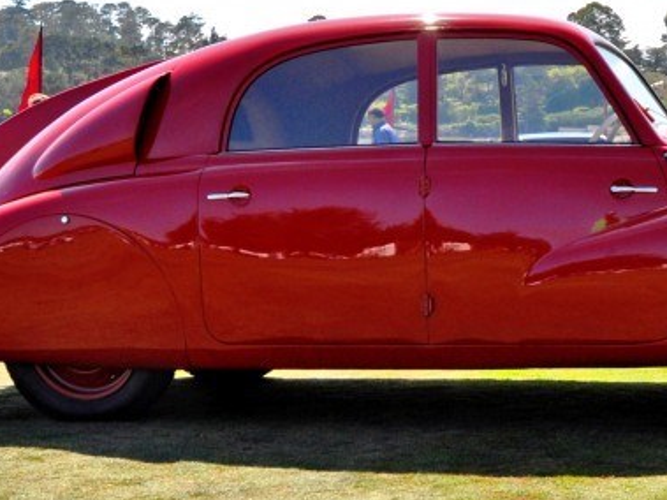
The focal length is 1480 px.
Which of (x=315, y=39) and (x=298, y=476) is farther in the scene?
(x=315, y=39)

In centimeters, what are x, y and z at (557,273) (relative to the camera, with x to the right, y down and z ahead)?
(92, 10, 603)

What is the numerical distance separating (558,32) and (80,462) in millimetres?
2687

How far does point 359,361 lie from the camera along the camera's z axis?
6328mm

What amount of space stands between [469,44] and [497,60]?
0.46 ft

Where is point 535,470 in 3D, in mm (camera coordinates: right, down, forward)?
(740, 808, 5400)

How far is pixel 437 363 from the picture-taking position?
6253 millimetres

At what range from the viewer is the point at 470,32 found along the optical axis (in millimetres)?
6393

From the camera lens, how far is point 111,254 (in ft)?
21.5

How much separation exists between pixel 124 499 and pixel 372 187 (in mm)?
1749

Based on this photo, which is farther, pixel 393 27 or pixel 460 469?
pixel 393 27

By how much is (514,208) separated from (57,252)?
2.03 metres

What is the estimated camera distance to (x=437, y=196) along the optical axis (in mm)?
6154

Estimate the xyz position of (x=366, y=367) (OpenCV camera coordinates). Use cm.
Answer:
(14, 50, 640)

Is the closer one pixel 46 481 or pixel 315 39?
pixel 46 481

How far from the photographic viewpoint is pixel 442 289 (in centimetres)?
614

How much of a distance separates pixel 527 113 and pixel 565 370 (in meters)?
2.36

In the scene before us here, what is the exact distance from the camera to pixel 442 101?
636 centimetres

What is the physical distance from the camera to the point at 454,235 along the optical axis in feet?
20.1

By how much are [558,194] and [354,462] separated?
1386mm

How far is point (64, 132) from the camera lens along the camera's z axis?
22.2 ft
